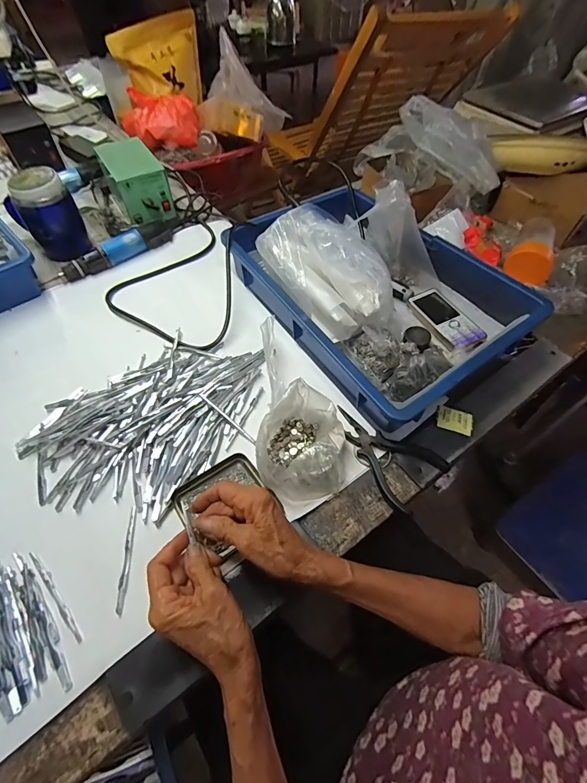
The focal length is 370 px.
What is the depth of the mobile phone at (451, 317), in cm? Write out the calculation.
Opposite edges: (415, 294), (474, 346)
Real size across the view: about 11.6 cm
Apparent size = sqrt((474 - 415)^2 + (346 - 294)^2) = 79 px
Depth = focal length * real size / apparent size = 370 * 11.6 / 79 = 54.3 cm
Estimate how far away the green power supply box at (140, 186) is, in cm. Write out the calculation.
Opposite edges: (121, 140), (155, 221)
Real size across the view: about 17.1 cm
Apparent size = sqrt((155 - 121)^2 + (221 - 140)^2) = 88 px
Depth = focal length * real size / apparent size = 370 * 17.1 / 88 = 71.9 cm
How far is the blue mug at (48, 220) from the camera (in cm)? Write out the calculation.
Opposite edges: (21, 170), (70, 261)
Real size across the view: about 17.8 cm
Apparent size = sqrt((70 - 21)^2 + (261 - 170)^2) = 103 px
Depth = focal length * real size / apparent size = 370 * 17.8 / 103 = 63.9 cm
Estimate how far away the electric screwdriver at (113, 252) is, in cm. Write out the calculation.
Opposite edges: (43, 284), (182, 223)
Real size across the view: about 27.2 cm
Apparent size = sqrt((182 - 43)^2 + (284 - 223)^2) = 152 px
Depth = focal length * real size / apparent size = 370 * 27.2 / 152 = 66.2 cm
